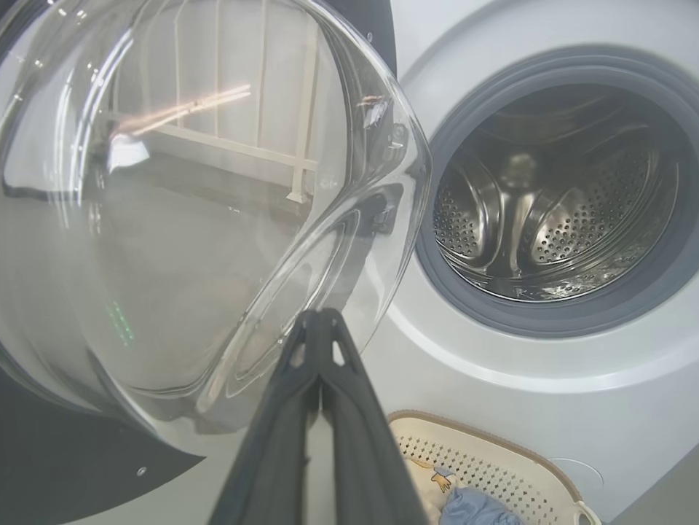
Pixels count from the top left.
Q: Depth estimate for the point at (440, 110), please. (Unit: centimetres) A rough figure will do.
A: about 39 cm
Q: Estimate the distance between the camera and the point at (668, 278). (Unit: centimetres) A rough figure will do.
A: about 41 cm
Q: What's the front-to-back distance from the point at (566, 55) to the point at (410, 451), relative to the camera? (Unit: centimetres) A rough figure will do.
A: about 23 cm
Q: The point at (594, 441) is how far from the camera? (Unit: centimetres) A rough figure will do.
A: about 51 cm
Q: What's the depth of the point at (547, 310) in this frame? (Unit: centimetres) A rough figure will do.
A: about 48 cm
